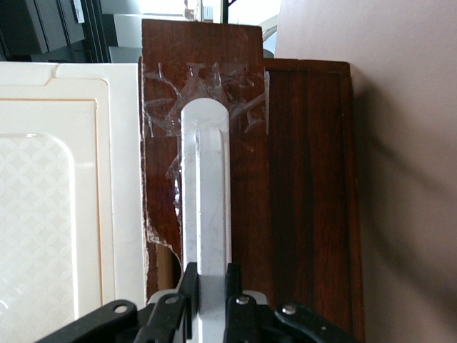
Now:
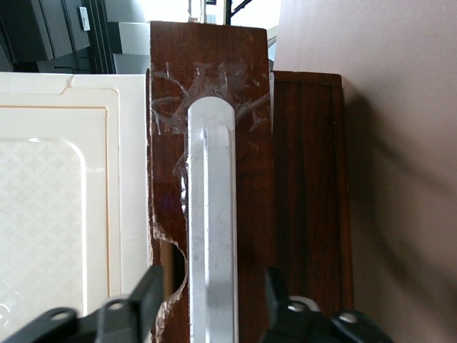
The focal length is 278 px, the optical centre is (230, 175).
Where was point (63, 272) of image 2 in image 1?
[52, 279]
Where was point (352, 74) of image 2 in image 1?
[362, 62]
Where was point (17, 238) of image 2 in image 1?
[0, 243]
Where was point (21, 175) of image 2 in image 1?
[3, 174]
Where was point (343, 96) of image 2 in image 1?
[351, 85]
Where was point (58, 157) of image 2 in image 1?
[44, 154]
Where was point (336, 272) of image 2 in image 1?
[345, 275]
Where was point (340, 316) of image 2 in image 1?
on the gripper
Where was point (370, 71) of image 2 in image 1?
[383, 57]
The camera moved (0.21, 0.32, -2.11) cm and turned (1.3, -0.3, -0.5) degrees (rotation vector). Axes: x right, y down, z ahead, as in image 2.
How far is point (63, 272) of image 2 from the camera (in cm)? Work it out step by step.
Match in image 1: (52, 279)
Lens distortion: small
With the camera's turn undone = (52, 279) rotated by (-1.3, 0.3, 0.5) degrees = (52, 284)
Parallax in y = 284 - 272 = 12 px
Pixels from centre = 284 - 175 = 109 px
Depth = (focal length * move down - pixels from centre * move ahead) / parallax = (278 * 0.32 - 109 * (-2.11)) / 12 = (88.96 - (-229.99)) / 12 = 318.95 / 12 = 26.6 cm
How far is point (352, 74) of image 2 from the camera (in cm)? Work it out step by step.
Match in image 1: (362, 62)
Lens distortion: small
With the camera's turn undone = (362, 62) rotated by (-1.3, 0.3, 0.5) degrees = (364, 70)
Parallax in x = 364 - 352 = 12 px
Pixels from centre = 364 - 230 = 134 px
Depth = (focal length * move right - pixels from centre * move ahead) / parallax = (278 * 0.21 - 134 * (-2.11)) / 12 = (58.38 - (-282.74)) / 12 = 341.12 / 12 = 28.4 cm
